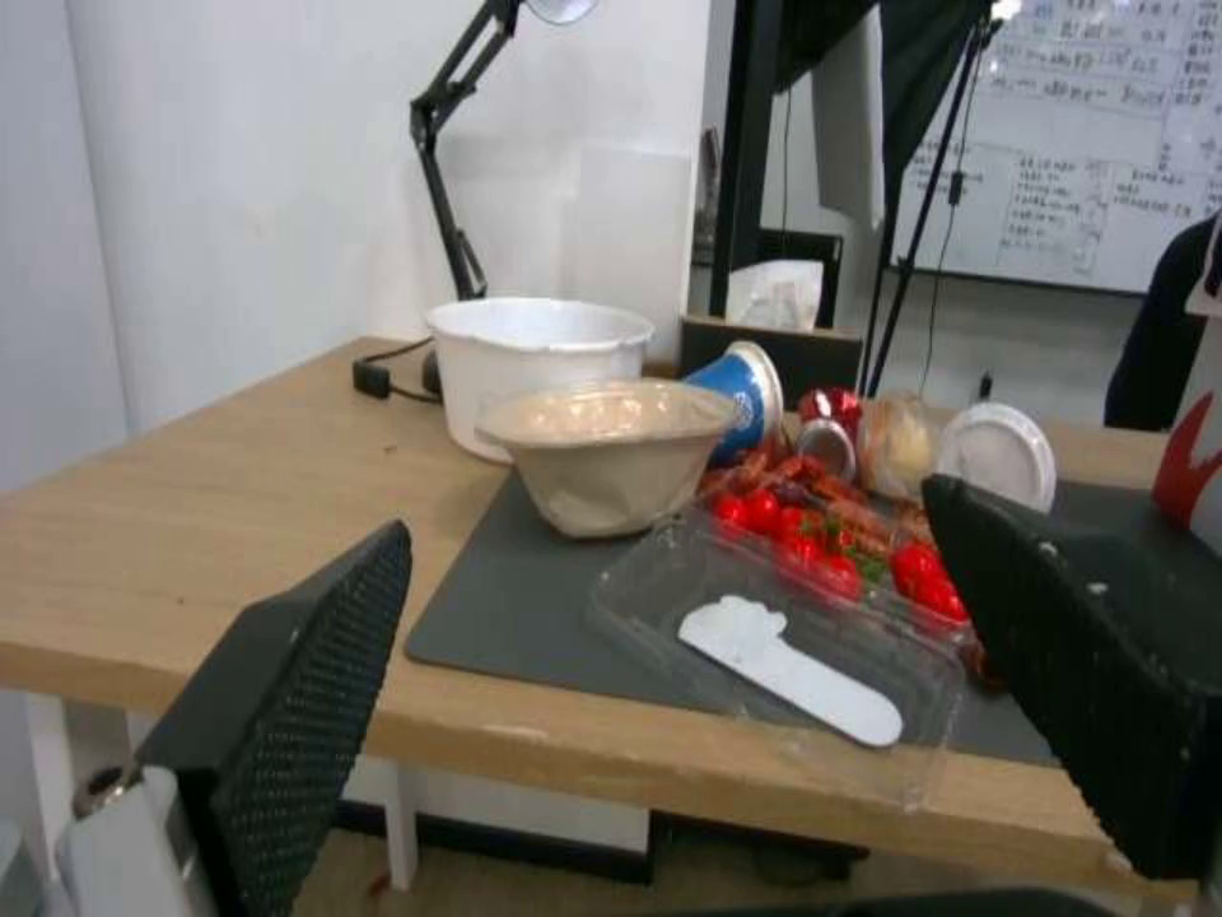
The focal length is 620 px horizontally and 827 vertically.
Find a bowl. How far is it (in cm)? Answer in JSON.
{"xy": [609, 454], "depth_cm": 40.8}
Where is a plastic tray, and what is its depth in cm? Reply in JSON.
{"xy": [685, 564], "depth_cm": 41.1}
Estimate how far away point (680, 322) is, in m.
0.787
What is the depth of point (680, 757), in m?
0.286
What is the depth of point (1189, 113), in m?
2.337
